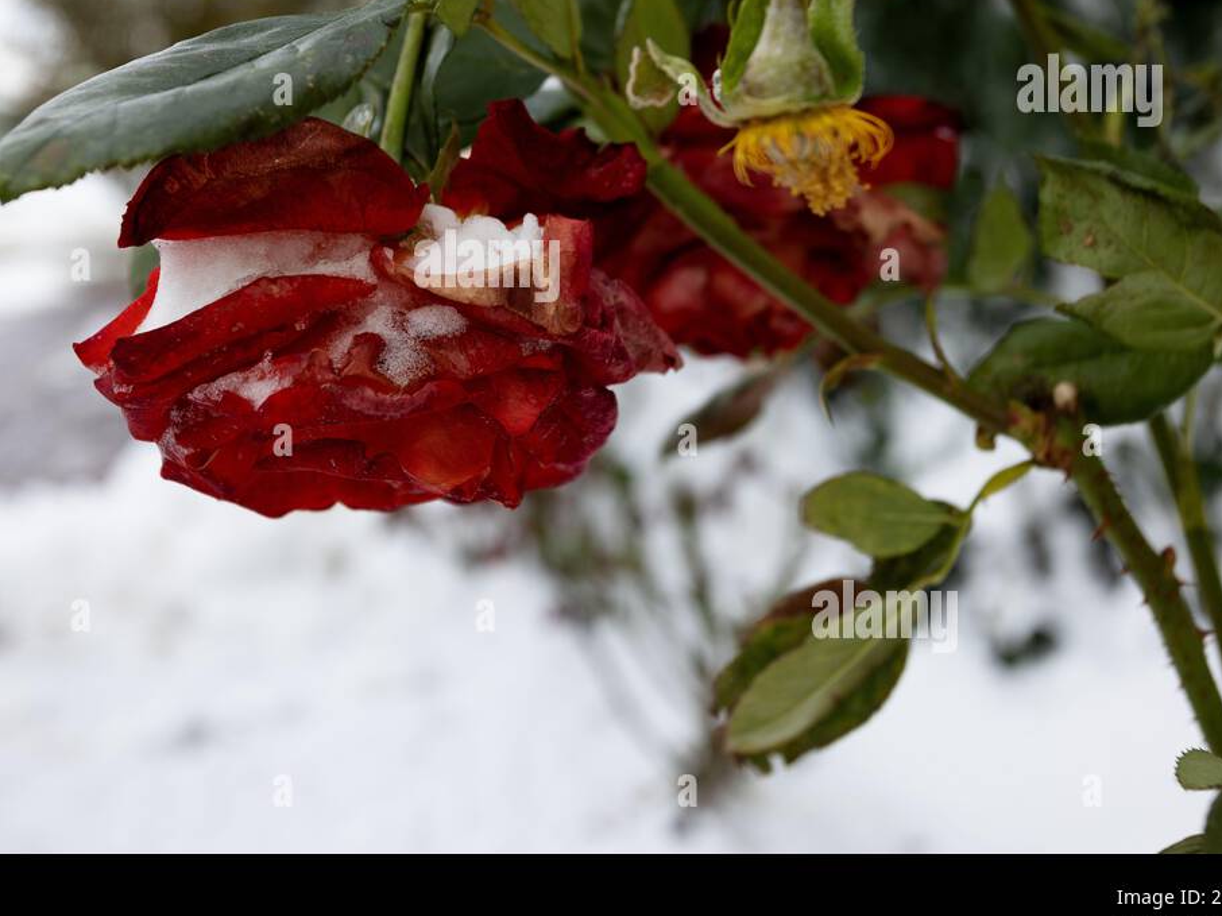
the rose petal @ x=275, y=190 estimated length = 3.9 centimeters
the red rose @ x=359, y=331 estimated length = 7.9 centimeters
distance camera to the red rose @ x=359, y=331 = 24.7 centimeters
